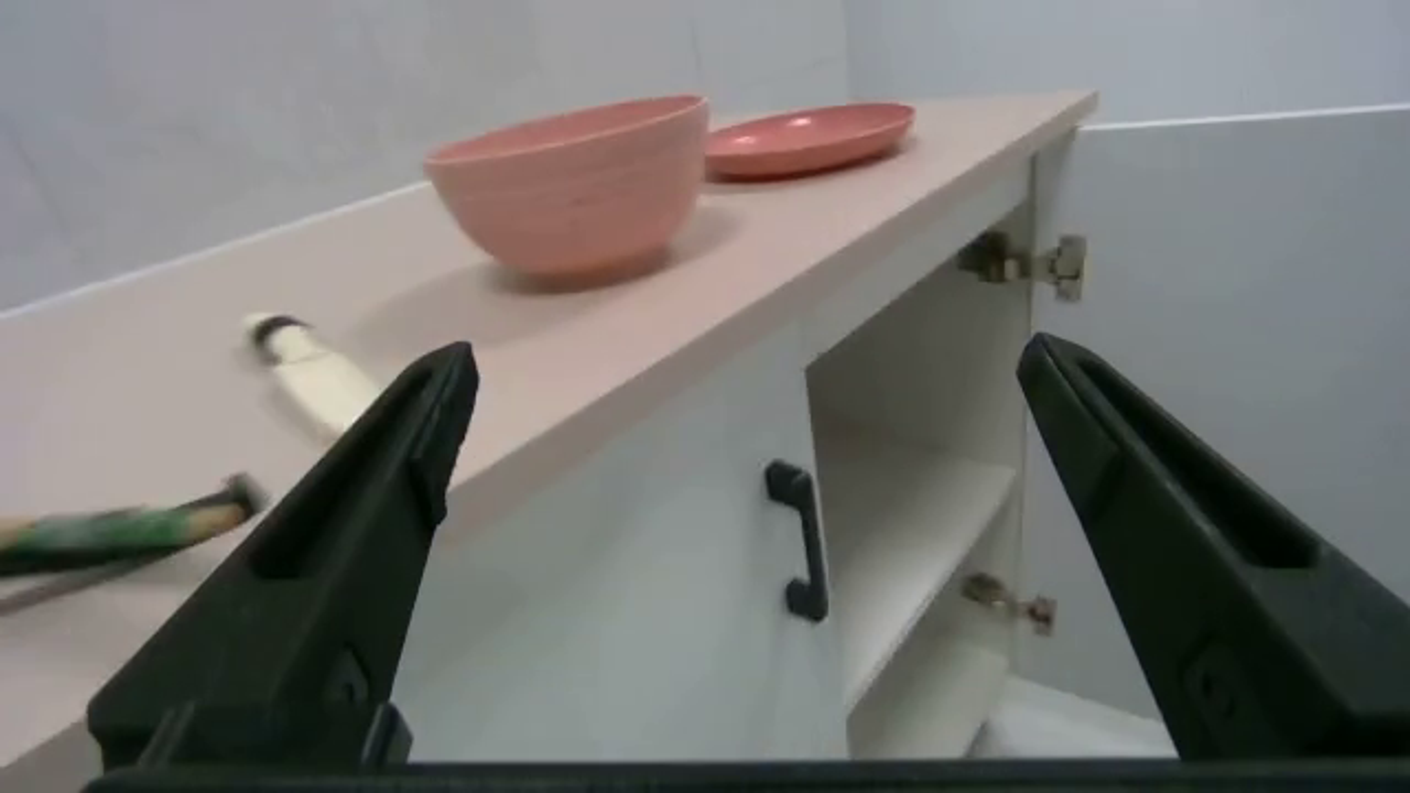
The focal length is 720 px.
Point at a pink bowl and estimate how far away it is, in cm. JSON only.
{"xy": [569, 188], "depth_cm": 32.7}
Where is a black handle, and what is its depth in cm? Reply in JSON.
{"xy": [785, 476], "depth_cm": 37.6}
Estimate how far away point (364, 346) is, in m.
0.363
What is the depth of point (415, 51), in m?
0.780
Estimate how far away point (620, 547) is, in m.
0.306
